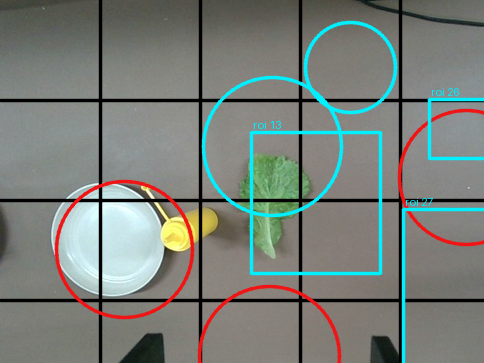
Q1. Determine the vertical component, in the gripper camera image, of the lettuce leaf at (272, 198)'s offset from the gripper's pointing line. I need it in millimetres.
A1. 39 millimeters up

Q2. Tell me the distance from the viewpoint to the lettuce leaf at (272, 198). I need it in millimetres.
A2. Around 590 millimeters

